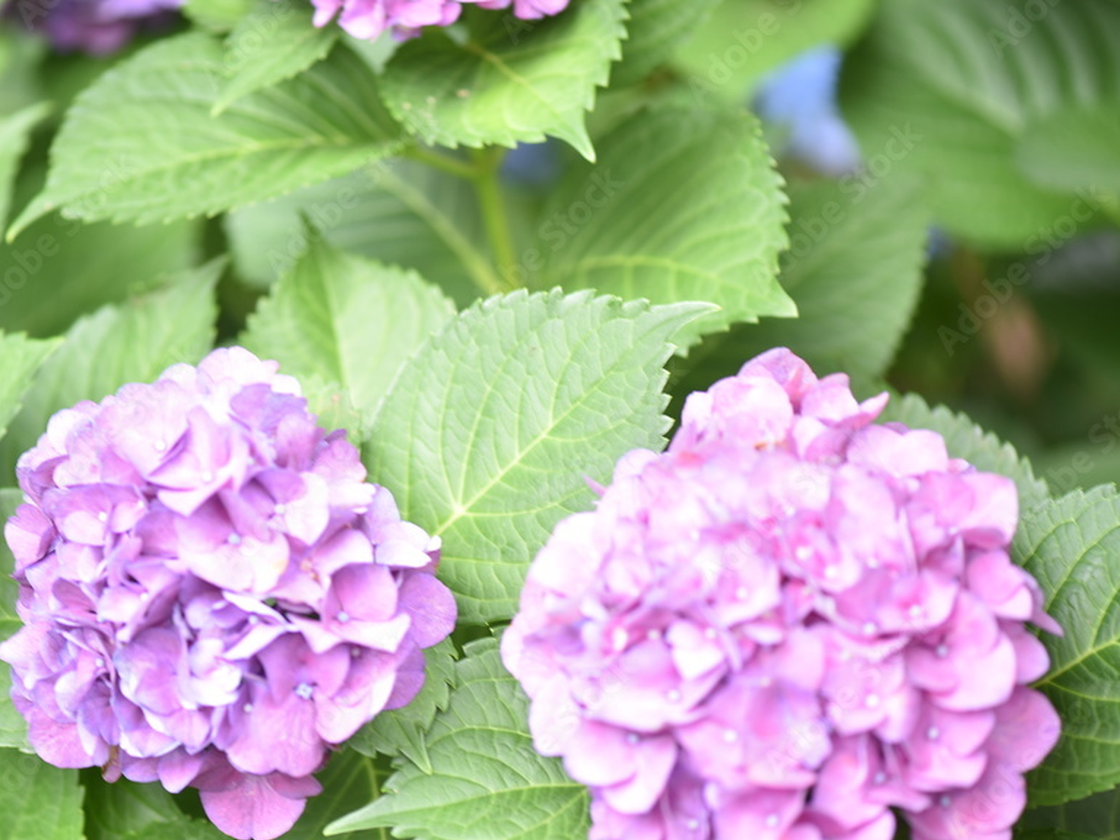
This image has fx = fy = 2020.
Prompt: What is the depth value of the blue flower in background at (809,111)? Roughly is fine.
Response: 102 cm

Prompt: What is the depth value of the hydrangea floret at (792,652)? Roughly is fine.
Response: 52 cm

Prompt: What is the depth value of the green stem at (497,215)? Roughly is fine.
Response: 74 cm

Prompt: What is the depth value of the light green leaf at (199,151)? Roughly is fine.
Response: 69 cm

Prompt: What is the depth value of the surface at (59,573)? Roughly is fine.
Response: 56 cm

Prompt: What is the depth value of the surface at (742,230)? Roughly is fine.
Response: 67 cm

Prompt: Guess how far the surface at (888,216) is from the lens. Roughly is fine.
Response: 75 cm

